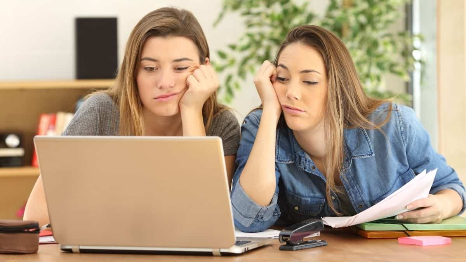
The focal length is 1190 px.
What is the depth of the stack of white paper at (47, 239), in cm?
263.3
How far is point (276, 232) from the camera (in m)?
2.697
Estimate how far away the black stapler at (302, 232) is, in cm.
254.8
